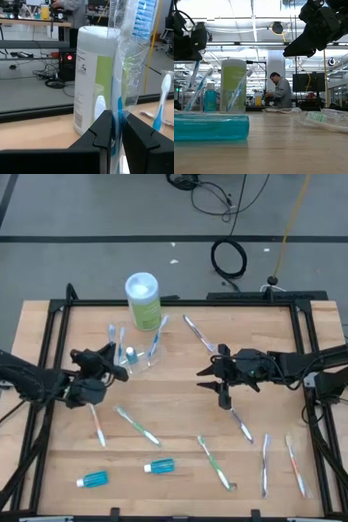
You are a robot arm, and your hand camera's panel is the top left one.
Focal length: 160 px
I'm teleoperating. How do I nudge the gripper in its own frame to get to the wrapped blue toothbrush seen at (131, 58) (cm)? Right 0.9 cm; up 4.0 cm; forward 0.1 cm.
